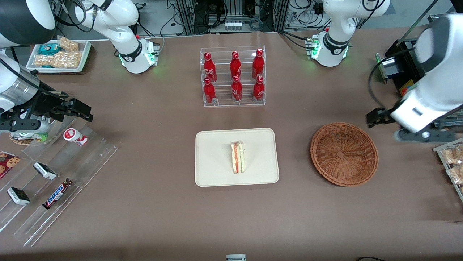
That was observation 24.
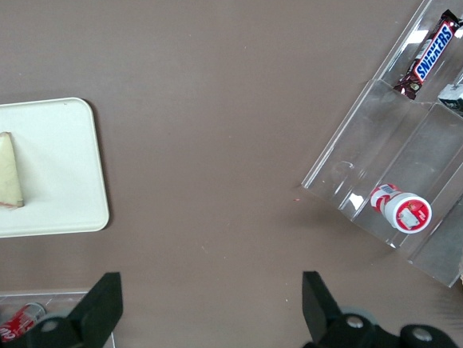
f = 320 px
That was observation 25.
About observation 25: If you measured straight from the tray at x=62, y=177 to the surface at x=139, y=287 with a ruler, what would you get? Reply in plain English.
Roughly 27.0 cm in a straight line.
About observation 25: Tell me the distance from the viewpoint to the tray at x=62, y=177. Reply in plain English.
Roughly 62.3 cm from the viewpoint.
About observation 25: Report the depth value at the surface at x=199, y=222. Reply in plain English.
Approximately 62.6 cm.
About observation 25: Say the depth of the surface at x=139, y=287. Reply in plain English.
Looks like 66.5 cm.
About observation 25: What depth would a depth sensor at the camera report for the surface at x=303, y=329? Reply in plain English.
The surface at x=303, y=329 sits about 65.7 cm away.
